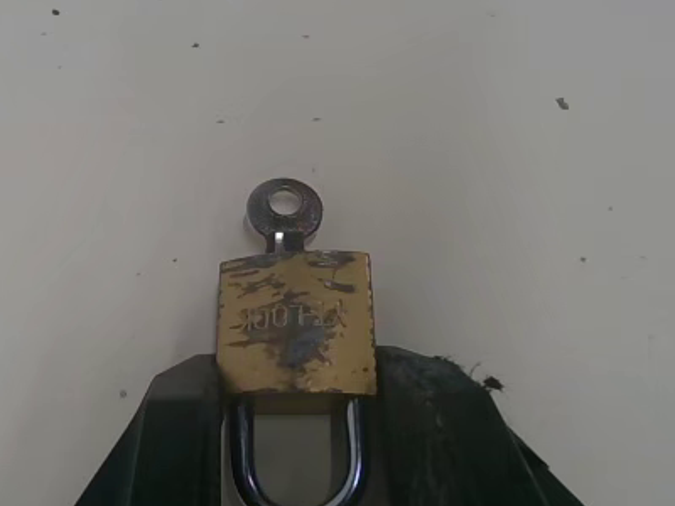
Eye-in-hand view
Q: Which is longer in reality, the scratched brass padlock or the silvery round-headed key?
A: scratched brass padlock
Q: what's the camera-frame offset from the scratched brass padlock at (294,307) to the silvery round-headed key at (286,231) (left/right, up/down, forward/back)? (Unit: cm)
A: 0.1 to the left, 1.2 up, 0.9 forward
